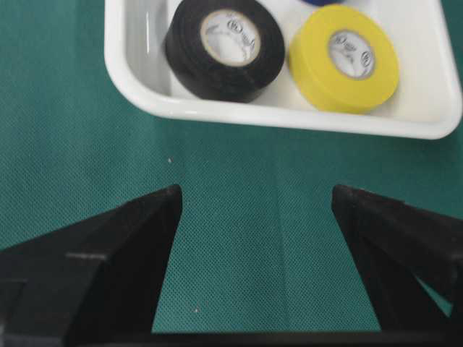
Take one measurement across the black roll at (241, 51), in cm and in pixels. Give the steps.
Real size ~ 7.3 cm
Opposite edges: (164, 51), (285, 51)
Size in the image = 285 - 164 = 121 px
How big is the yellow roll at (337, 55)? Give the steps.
Real size ~ 7.3 cm
Opposite edges: (310, 16), (375, 108)
Size in the image = sqrt((375 - 310)**2 + (108 - 16)**2) = 113 px
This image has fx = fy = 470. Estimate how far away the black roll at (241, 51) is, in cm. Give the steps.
Depth = focal length * real size / size in the image = 470 * 7.3 / 121 = 28.4 cm
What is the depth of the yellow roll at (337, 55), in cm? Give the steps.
Depth = focal length * real size / size in the image = 470 * 7.3 / 113 = 30.4 cm
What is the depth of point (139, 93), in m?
0.224
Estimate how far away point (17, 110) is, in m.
0.244
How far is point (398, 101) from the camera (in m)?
0.328
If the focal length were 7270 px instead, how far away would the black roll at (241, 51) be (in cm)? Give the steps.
Depth = focal length * real size / size in the image = 7270 * 7.3 / 121 = 438.6 cm
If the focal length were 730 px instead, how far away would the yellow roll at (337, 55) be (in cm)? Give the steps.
Depth = focal length * real size / size in the image = 730 * 7.3 / 113 = 47.2 cm
